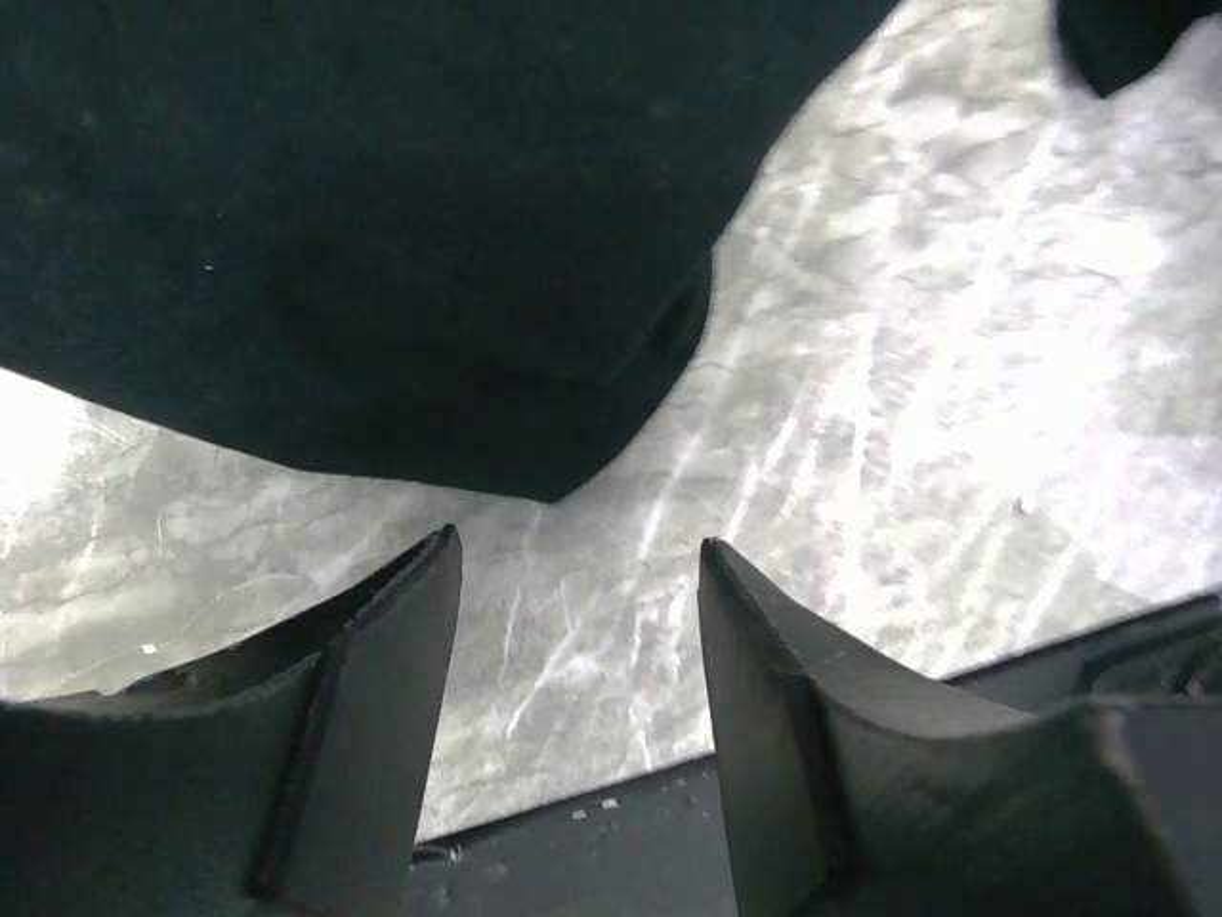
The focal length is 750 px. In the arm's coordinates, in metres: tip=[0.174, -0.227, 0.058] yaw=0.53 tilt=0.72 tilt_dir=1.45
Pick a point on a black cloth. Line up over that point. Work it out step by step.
Black cloth: at (363, 262)
Where the gripper would land: (498, 479)
Error right in the image: about -0.030 m
Error up in the image: about 0.054 m
Image right, in the arm's axes = (cos(yaw), sin(yaw)) = (cos(0.53), sin(0.53)) = (0.863, 0.506)
Image up, in the arm's axes = (-sin(yaw), cos(yaw)) = (-0.506, 0.863)
Move = error right * image right + error up * image up = -0.030 * (0.863, 0.506) + 0.054 * (-0.506, 0.863) = (-0.053, 0.031) m
Goal = tip + move = (0.174, -0.227) + (-0.053, 0.031) = (0.121, -0.196) m
Distance to move = sqrt((-0.053)^2 + 0.031^2) = 0.061 m
Lined up already (within 0.02 m)? 0.061 >= 0.02, so no
